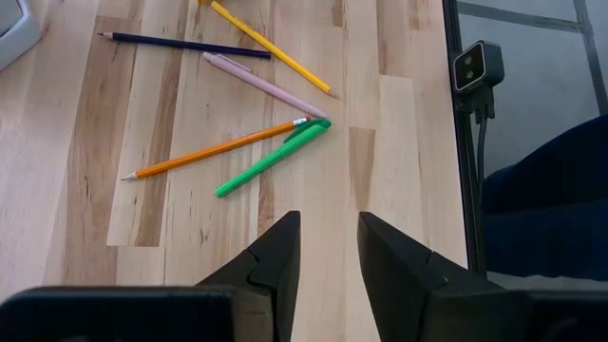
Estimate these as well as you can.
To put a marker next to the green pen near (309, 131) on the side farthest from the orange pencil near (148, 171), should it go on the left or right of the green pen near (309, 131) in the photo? Right.
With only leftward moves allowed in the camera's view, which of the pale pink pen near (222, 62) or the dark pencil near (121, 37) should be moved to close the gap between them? The pale pink pen.
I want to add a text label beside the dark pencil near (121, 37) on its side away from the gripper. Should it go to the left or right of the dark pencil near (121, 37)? Left.
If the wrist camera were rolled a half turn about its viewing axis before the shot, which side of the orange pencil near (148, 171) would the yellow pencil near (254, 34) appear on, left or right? Left.
